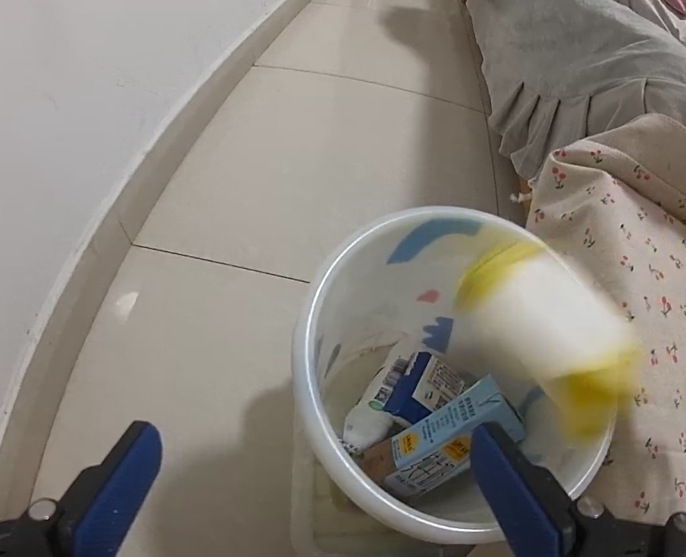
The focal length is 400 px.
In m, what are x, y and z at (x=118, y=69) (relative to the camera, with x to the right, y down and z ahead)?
(-0.292, -0.292, 0.414)

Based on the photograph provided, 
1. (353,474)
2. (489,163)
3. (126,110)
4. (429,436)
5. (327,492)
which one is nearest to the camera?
(353,474)

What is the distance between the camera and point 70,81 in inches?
13.14

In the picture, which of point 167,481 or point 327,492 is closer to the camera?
point 327,492

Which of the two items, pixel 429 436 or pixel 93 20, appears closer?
pixel 429 436

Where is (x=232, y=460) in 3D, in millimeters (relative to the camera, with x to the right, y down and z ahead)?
(-128, 212, 415)

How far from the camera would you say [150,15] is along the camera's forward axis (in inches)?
17.05

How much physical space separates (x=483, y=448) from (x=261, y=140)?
711mm

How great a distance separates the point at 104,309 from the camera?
49.2 centimetres

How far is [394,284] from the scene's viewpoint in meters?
0.281

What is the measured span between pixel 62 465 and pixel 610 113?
29.65 inches

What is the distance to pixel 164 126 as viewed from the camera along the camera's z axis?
57.3 cm

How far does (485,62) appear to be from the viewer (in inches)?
33.25

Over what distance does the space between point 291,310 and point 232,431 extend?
0.179m

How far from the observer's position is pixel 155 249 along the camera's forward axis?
55.5 cm

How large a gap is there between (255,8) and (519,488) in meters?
1.042

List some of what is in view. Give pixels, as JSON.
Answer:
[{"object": "bin", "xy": [449, 513]}, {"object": "blurred white-and-yellow wrapper", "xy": [542, 333]}]

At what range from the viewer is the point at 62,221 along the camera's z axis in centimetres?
39.3
